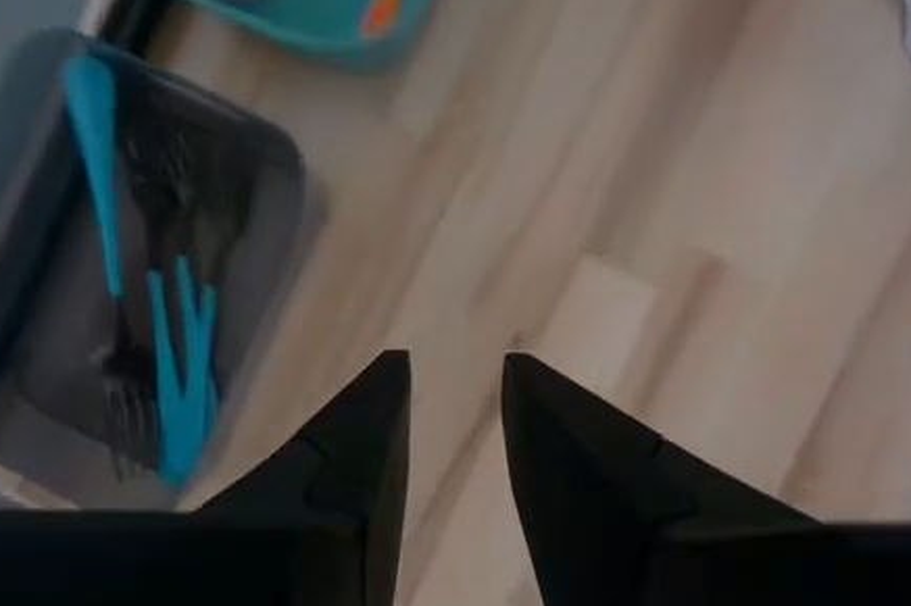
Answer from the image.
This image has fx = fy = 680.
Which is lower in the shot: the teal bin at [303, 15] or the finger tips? the finger tips
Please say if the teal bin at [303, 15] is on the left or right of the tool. left
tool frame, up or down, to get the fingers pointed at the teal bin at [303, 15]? up
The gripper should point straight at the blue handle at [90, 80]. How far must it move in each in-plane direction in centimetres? left: 15.2 centimeters, up: 3.4 centimeters
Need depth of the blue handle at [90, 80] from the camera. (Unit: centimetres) 29.9 centimeters
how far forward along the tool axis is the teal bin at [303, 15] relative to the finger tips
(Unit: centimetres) 27.3 centimeters
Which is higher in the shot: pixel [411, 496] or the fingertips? the fingertips
